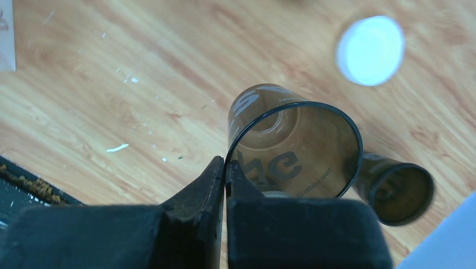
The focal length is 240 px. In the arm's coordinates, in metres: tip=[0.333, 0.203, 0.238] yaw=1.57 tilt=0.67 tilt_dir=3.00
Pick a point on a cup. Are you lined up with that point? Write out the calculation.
Cup: pixel (394, 184)
Spot straight below the gripper: (217, 114)
Offset right in the picture: about 0.266 m
Offset up in the picture: about -0.109 m
Picture right, in the arm's axes = (cos(yaw), sin(yaw)) = (cos(1.57), sin(1.57)) = (0.001, 1.000)
Picture up, in the arm's axes = (-sin(yaw), cos(yaw)) = (-1.000, 0.001)
Move = offset right * picture right + offset up * picture up = 0.266 * (0.001, 1.000) + (-0.109) * (-1.000, 0.001) = (0.109, 0.266) m
Goal = tip + move = (0.333, 0.203) + (0.109, 0.266) = (0.442, 0.469) m
Length of the move = sqrt(0.109^2 + 0.266^2) = 0.287 m
Lined up (within 0.02 m)? 0.287 >= 0.02, so no
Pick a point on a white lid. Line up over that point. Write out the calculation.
White lid: pixel (371, 46)
Spot straight below the gripper: (217, 114)
Offset right in the picture: about 0.217 m
Offset up in the picture: about 0.095 m
Picture right, in the arm's axes = (cos(yaw), sin(yaw)) = (cos(1.57), sin(1.57)) = (0.001, 1.000)
Picture up, in the arm's axes = (-sin(yaw), cos(yaw)) = (-1.000, 0.001)
Move = offset right * picture right + offset up * picture up = 0.217 * (0.001, 1.000) + 0.095 * (-1.000, 0.001) = (-0.095, 0.217) m
Goal = tip + move = (0.333, 0.203) + (-0.095, 0.217) = (0.238, 0.420) m
Length of the move = sqrt((-0.095)^2 + 0.217^2) = 0.237 m
Already lined up (within 0.02 m)? 0.237 >= 0.02, so no
